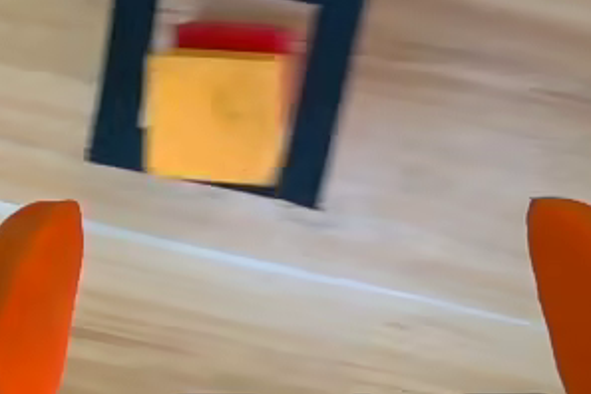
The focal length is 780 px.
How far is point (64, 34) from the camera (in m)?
0.325
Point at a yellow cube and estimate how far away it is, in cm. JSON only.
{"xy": [215, 116], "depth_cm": 24.6}
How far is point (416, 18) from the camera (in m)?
0.310
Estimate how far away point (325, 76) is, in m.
0.318
